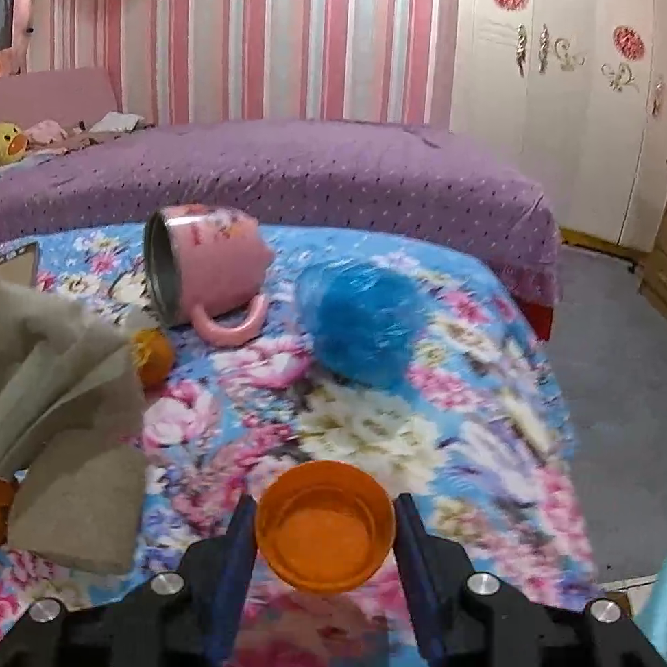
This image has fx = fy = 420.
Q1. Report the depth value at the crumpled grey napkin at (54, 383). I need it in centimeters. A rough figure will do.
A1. 13 cm

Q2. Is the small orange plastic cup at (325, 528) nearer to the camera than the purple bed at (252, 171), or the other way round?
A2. The small orange plastic cup

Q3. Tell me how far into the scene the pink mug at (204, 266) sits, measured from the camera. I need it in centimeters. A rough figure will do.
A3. 23 cm

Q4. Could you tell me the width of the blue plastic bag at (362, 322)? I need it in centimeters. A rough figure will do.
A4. 6 cm

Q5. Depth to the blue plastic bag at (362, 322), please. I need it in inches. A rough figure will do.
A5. 7 in

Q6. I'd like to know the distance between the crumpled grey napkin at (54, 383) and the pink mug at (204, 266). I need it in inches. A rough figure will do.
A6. 5 in

